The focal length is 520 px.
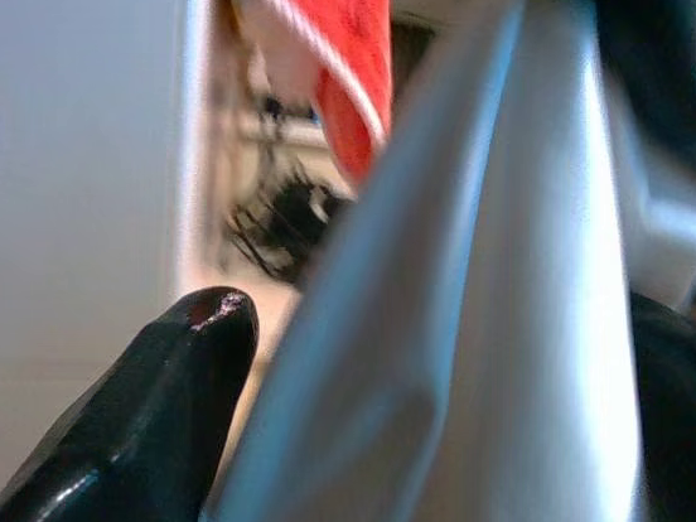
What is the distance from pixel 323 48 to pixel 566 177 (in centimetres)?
28.0

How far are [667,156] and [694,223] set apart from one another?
0.040 feet

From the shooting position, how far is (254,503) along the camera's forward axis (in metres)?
0.073

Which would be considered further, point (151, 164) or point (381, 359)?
point (151, 164)

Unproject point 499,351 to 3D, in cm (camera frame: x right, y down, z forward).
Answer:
(1.9, 1.2, 6.4)

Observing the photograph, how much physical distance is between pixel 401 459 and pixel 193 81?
0.835ft

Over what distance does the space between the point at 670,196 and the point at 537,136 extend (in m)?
0.026

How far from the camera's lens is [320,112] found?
395mm

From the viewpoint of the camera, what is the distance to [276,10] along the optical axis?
300 millimetres

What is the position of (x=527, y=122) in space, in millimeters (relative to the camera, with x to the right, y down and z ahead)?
(25, -19, 71)

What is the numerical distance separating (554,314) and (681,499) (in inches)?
1.18

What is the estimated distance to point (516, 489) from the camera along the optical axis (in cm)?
5.8

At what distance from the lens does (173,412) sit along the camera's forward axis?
0.220 feet

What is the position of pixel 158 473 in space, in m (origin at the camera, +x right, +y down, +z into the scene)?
(-0.024, 0.027, 0.064)

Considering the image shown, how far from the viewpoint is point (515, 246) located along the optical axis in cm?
6.7

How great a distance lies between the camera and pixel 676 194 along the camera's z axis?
0.077m

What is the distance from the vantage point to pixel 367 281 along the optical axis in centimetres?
7.5

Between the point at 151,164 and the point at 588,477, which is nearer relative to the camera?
the point at 588,477

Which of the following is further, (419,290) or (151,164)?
(151,164)

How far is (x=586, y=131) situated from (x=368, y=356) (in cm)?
4.3

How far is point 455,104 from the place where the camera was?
2.92 inches
